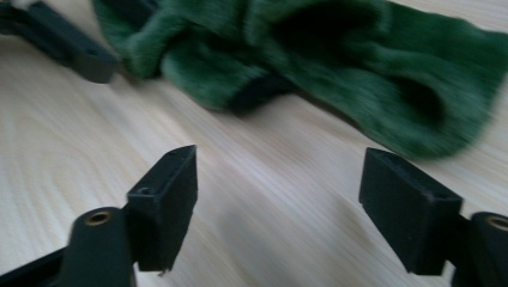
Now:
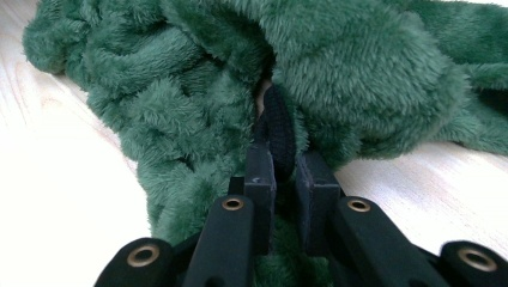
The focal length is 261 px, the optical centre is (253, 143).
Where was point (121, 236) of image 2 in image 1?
hidden
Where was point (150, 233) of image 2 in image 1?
hidden
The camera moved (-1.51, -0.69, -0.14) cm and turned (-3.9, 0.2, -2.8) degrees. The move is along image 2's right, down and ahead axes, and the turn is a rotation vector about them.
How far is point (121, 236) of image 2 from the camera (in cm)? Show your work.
Same point in image 1: hidden, so can't triangulate
Depth by eye ~ 11.8 cm
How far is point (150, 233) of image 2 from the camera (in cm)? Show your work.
Same point in image 1: hidden, so can't triangulate
Depth by eye ~ 10.4 cm
